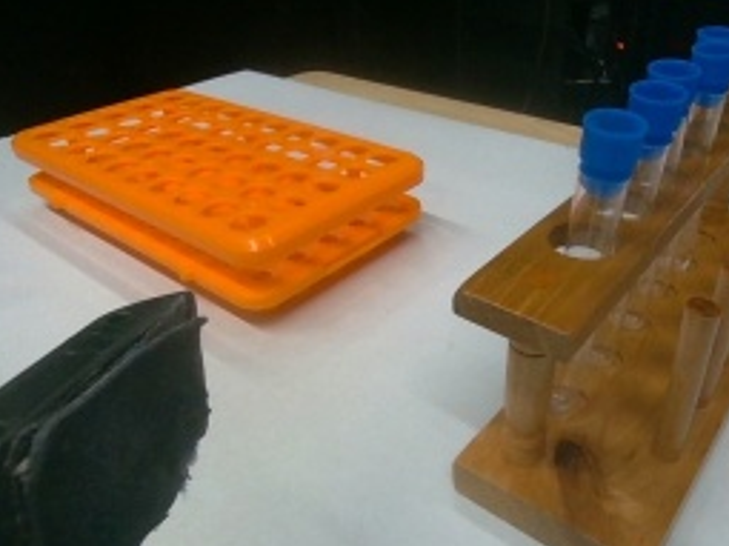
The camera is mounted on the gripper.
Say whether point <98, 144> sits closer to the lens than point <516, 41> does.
yep
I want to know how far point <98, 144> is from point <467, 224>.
approx. 226mm
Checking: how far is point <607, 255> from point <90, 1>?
approx. 1137mm
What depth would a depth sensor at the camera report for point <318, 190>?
approx. 324mm
